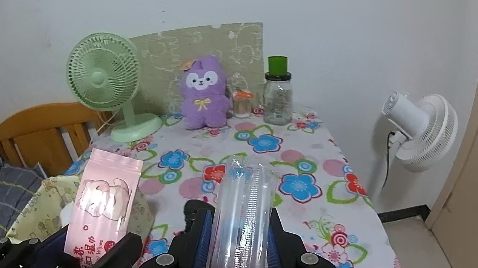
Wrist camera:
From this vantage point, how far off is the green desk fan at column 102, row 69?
Roughly 46.8 cm
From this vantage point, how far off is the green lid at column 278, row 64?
Roughly 55.8 cm
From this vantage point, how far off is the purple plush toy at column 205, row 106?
Roughly 62.3 cm
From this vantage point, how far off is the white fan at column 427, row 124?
Roughly 55.7 cm
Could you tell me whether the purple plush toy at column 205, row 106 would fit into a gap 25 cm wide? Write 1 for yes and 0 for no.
1
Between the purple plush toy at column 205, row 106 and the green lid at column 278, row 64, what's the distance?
Roughly 22.8 cm
